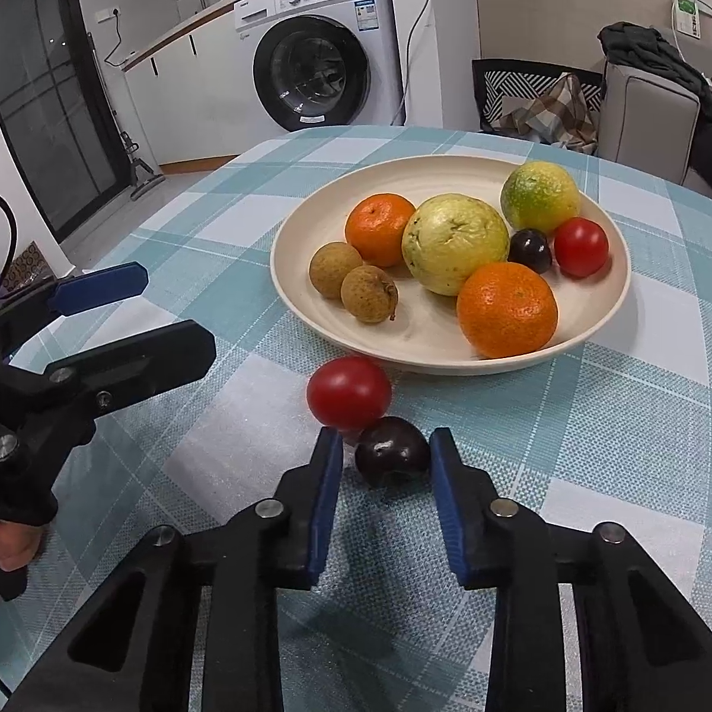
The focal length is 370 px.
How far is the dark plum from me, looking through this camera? I'd estimate 11.5 cm.
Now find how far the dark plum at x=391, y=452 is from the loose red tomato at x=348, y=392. I get 2.6 cm.
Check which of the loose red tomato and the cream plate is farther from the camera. The cream plate.
